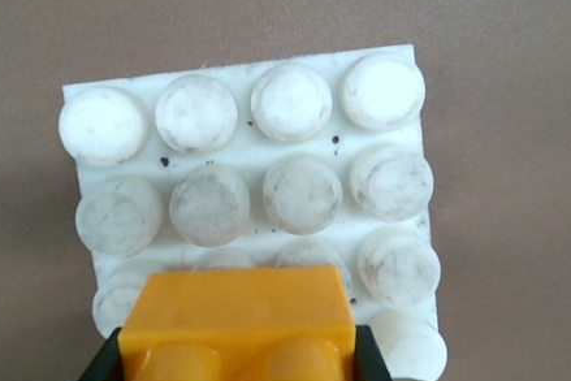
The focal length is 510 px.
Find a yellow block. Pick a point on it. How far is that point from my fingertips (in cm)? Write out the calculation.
Where the fingertips would meet: at (244, 347), depth ≈ 16.4 cm
Yellow block: at (226, 349), depth ≈ 13.1 cm
Ahead = object depth − fingertip depth = 13.1 − 16.4 = -3.3 cm
Right of the fingertips ≈ -0.2 cm
Down from the fingertips ≈ -1.2 cm
Total distance = √(ahead² + right² + down²) = √((-3.3)² + (-0.2)² + (-1.2)²) = 3.5 cm
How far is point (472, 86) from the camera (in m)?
0.188
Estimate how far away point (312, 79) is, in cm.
16.1
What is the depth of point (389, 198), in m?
0.166
